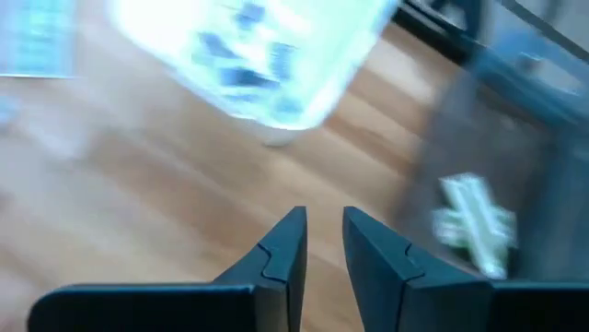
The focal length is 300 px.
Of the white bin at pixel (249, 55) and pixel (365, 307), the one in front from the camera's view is pixel (365, 307).
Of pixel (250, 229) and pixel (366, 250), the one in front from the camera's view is pixel (366, 250).
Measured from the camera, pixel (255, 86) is 261 mm away.
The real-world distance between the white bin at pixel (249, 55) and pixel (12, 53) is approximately 183 mm.
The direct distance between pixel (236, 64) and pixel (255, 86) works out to 25 mm.
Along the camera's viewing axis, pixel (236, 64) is 259 mm out.
